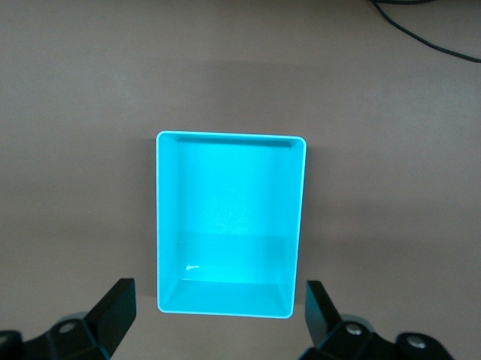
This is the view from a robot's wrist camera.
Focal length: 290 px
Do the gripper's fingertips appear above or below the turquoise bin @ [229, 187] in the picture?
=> below
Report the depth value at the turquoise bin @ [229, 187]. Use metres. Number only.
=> 0.559
